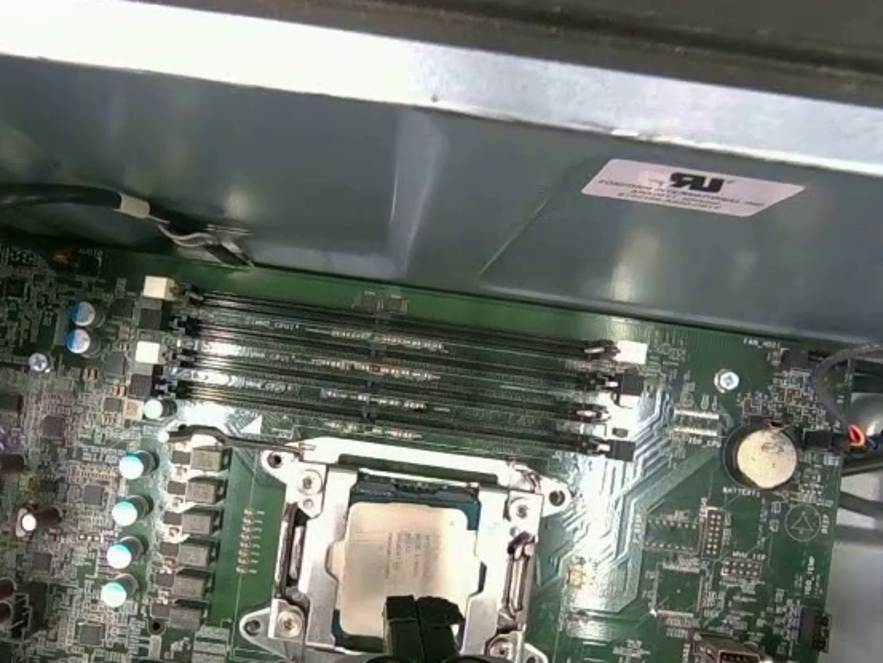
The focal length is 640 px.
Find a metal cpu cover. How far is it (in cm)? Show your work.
Location: (337, 543)
Edge pixels: (279, 545), (531, 575)
Apparent size = sqrt((531 - 279)^2 + (575 - 545)^2) = 254 px
Actual size: about 8.2 cm
Distance = focal length * actual size / apparent size = 640 * 8.2 / 254 = 20.7 cm
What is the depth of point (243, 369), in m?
0.21
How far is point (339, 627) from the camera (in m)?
0.20
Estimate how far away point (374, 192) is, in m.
0.13
